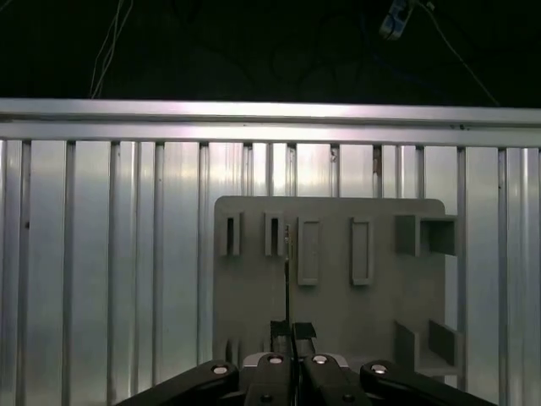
Q1. please estimate depth for the surface at column 230, row 73
(in millimeters) Digits only.
A1. 1139

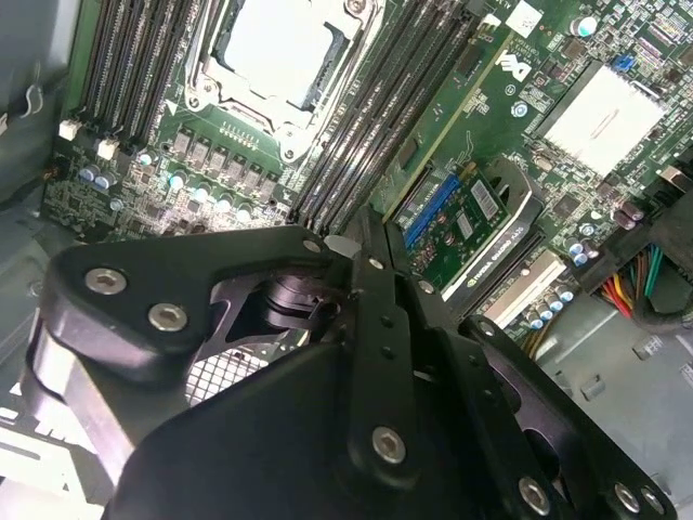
Q2. please estimate depth for the surface at column 128, row 178
(in millimeters) Digits only.
A2. 251

